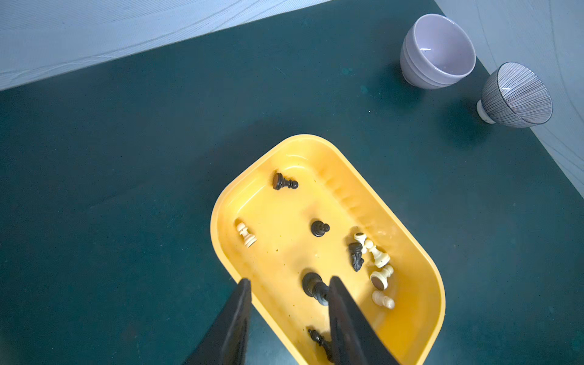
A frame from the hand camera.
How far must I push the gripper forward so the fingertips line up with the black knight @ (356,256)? 12.7 cm
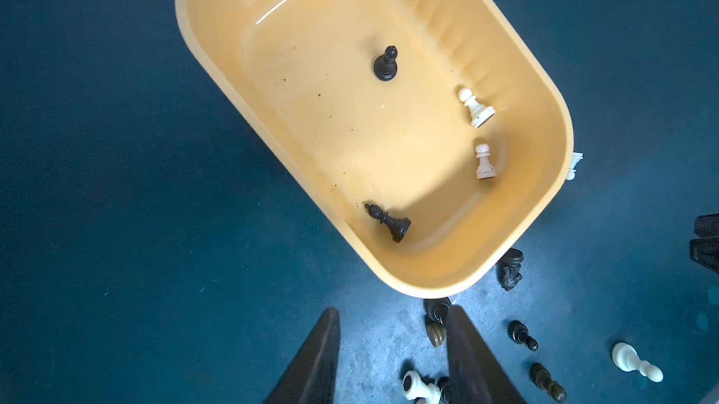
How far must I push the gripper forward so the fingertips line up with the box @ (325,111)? 14.8 cm
